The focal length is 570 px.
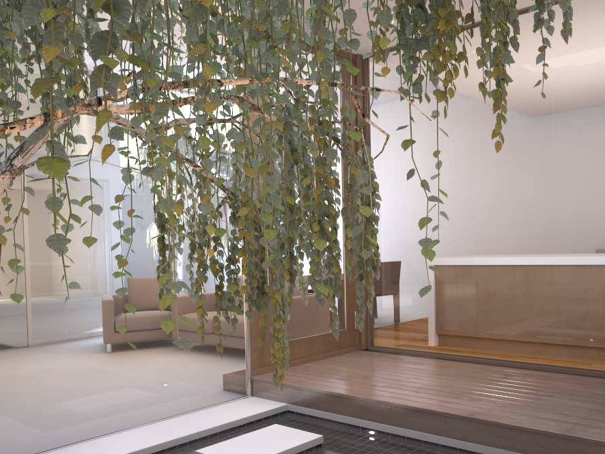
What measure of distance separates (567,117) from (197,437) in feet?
9.68

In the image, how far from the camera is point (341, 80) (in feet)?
5.33

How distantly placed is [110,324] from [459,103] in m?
2.68

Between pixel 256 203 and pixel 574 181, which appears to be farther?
pixel 256 203

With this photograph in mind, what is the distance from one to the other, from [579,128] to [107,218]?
9.36ft

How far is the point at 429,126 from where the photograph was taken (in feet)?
14.4

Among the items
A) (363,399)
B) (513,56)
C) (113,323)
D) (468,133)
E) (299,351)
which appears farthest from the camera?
(299,351)

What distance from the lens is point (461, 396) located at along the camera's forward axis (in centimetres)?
311

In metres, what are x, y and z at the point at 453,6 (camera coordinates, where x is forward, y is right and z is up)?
(1.18, 0.30, 0.46)

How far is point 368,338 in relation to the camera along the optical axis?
15.8 ft

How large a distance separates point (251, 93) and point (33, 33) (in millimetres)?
1219

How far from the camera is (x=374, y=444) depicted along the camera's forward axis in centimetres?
303

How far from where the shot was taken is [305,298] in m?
1.97

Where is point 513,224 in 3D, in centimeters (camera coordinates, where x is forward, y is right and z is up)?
(379, 144, 3)

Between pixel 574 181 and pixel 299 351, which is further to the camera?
pixel 299 351

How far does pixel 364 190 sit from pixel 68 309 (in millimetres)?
2929

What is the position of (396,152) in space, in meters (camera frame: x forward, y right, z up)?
(4.63, 0.73, 0.60)

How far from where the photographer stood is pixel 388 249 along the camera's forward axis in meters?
4.68

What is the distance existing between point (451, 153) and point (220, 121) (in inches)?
113

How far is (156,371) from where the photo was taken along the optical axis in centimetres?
372

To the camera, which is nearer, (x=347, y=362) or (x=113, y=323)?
(x=113, y=323)

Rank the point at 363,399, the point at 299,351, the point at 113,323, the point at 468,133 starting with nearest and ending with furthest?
the point at 363,399 < the point at 113,323 < the point at 468,133 < the point at 299,351

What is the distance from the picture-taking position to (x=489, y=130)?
396cm
